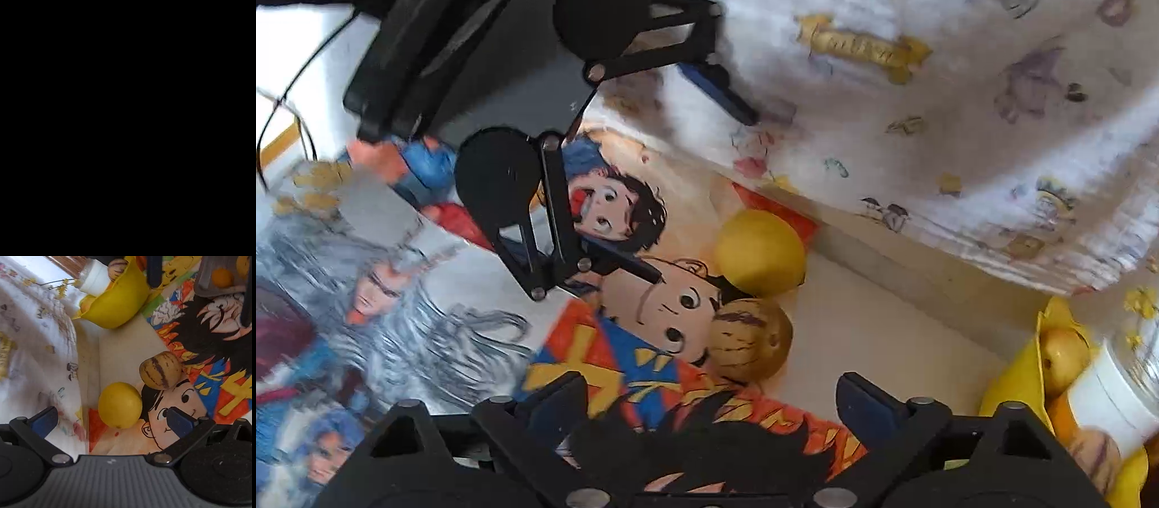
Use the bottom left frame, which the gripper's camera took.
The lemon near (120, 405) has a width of 2.1 inches.
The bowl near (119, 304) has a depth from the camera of 13.7 inches.
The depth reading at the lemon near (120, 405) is 7.7 inches.
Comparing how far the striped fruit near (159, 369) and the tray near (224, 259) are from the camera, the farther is the tray.
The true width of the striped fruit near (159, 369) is 1.9 inches.
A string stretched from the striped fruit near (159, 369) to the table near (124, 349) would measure 6.8 inches.
